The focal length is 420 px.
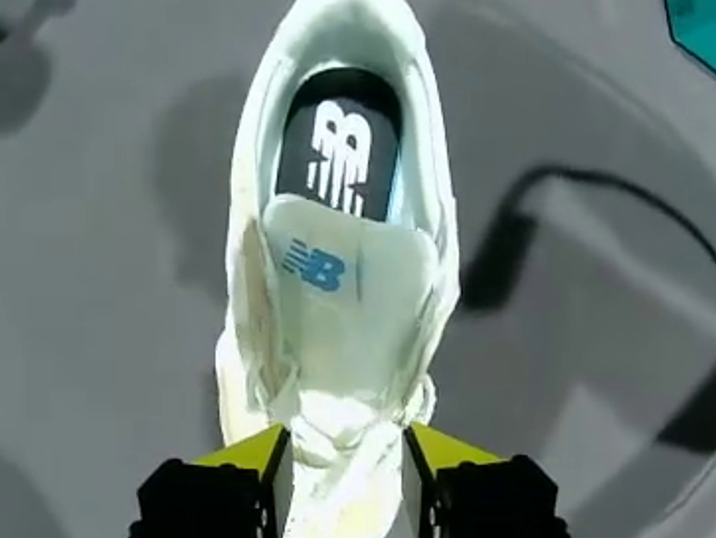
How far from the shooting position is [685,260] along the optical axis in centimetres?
26.6

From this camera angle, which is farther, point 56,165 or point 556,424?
point 556,424

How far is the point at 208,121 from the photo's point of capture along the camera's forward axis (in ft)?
0.754

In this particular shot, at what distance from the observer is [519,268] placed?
25.1 cm

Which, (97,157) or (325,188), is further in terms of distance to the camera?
(97,157)

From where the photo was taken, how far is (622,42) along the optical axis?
255 millimetres

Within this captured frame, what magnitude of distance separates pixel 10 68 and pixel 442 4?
32.5 cm

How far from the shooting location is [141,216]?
0.228 m

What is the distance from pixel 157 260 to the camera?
23.0 cm

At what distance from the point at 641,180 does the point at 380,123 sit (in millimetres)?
213

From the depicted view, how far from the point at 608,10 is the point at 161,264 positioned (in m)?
0.389

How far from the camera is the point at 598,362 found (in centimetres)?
26.0

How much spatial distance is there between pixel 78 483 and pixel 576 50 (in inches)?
19.20

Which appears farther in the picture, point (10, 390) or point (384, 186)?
point (10, 390)

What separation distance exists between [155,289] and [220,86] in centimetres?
13.0

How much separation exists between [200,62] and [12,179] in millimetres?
159

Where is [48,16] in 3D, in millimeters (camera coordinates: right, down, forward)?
(-235, -197, 212)

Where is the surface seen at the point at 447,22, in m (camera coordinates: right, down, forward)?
(0.061, -0.164, 0.241)

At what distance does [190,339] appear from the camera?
0.233 m

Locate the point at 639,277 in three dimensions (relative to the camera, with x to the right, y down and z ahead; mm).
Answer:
(209, 6, 261)

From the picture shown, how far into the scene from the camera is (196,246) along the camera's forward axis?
232 millimetres
